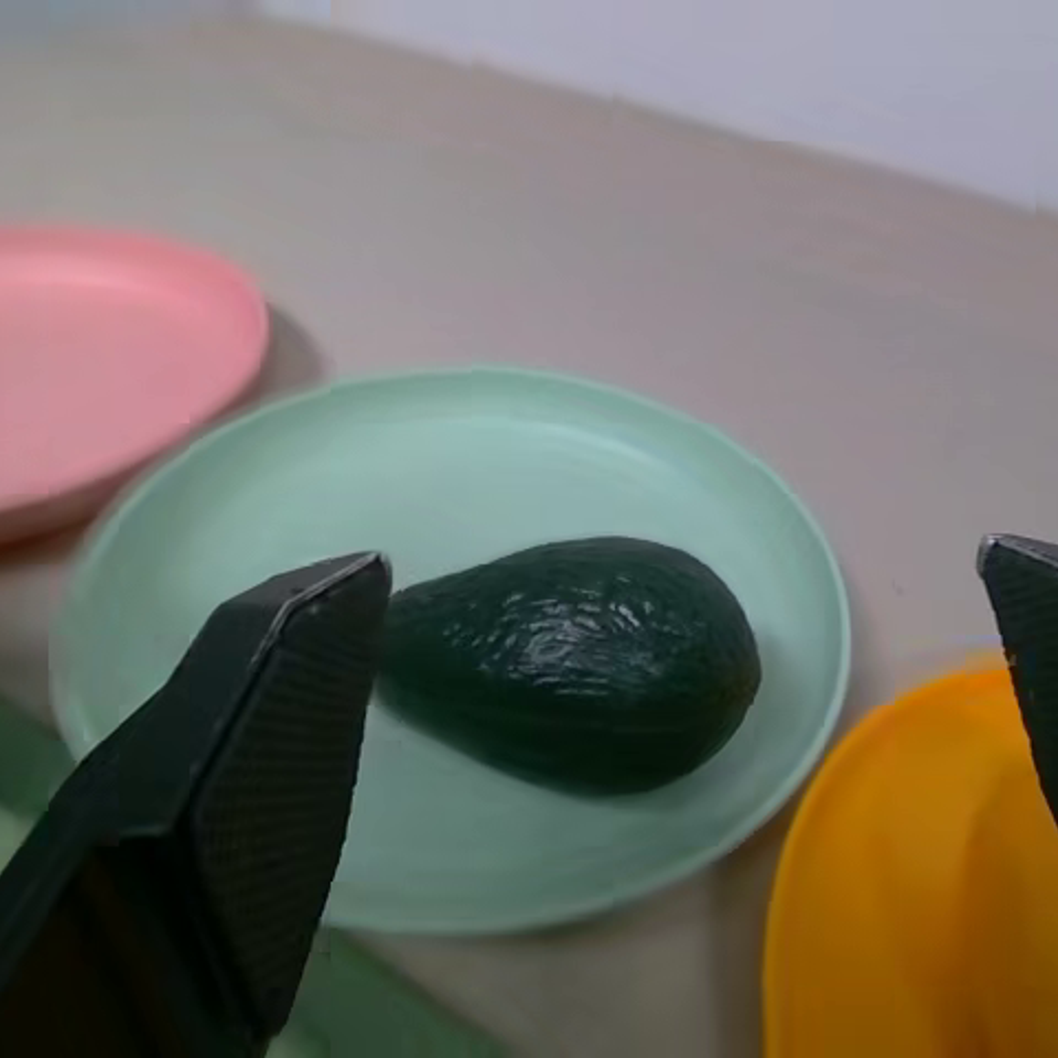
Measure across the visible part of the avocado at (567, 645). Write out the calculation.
Actual size ≈ 5.3 cm
Edge pixels: (557, 543), (582, 793)
Apparent size = √((582 − 557)² + (793 − 543)²) = 251 px
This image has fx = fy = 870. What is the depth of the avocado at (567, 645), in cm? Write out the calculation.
Distance = focal length × actual size ÷ apparent size = 870 × 5.3 ÷ 251 = 18.4 cm
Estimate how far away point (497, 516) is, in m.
0.258
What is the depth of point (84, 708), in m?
0.182
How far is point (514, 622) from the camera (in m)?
0.181
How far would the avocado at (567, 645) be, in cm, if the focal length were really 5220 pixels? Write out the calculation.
Distance = focal length × actual size ÷ apparent size = 5220 × 5.3 ÷ 251 = 110.2 cm
